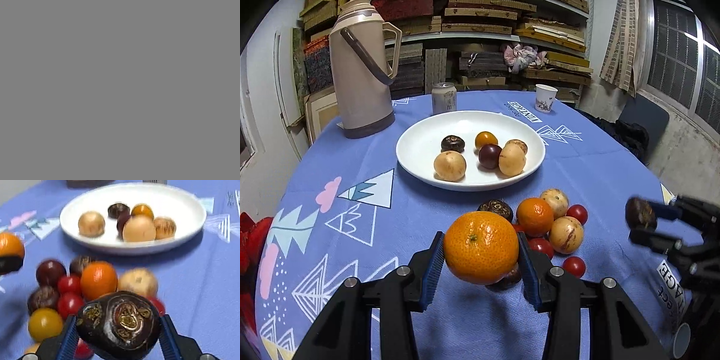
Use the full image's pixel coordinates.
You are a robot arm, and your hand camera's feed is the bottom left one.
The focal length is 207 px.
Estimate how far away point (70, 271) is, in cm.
26.5
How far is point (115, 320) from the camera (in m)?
0.106
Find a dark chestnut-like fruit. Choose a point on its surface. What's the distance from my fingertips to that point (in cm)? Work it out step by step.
Where the fingertips would meet: at (119, 325), depth ~ 12.9 cm
Dark chestnut-like fruit: at (118, 327), depth ~ 10.4 cm
Ahead = object depth - fingertip depth = 10.4 - 12.9 = -2.5 cm
Right of the fingertips ~ -0.1 cm
Down from the fingertips ~ -0.6 cm
Distance = sqrt(ahead**2 + right**2 + down**2) = sqrt((-2.5)**2 + (-0.1)**2 + (-0.6)**2) = 2.6 cm
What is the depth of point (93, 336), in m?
0.104
